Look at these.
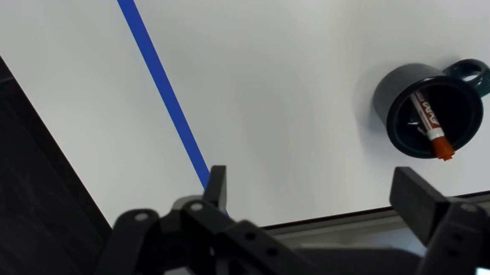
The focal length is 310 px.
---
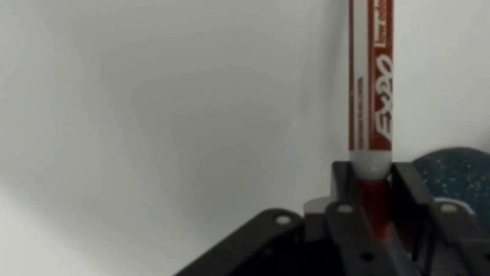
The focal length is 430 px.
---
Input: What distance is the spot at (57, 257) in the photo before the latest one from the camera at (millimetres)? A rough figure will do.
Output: 1988 millimeters, roughly.
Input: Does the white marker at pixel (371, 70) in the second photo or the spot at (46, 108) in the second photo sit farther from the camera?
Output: Farther: the spot at (46, 108) in the second photo
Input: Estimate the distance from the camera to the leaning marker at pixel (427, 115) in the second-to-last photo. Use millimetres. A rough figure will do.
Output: Depth: 363 millimeters.
